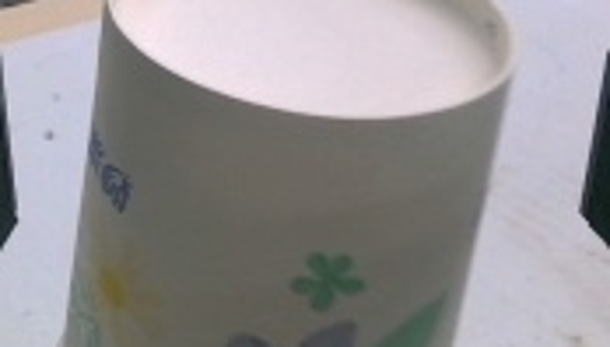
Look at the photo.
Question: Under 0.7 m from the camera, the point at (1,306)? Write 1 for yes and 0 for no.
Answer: 1

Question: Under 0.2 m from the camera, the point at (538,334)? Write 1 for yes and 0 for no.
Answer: 0

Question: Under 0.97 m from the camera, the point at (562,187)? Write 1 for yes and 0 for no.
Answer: 1

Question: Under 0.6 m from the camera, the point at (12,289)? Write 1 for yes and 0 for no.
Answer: 1

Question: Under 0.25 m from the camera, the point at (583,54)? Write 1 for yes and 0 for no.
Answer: 0

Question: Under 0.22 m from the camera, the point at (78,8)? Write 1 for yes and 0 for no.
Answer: 0

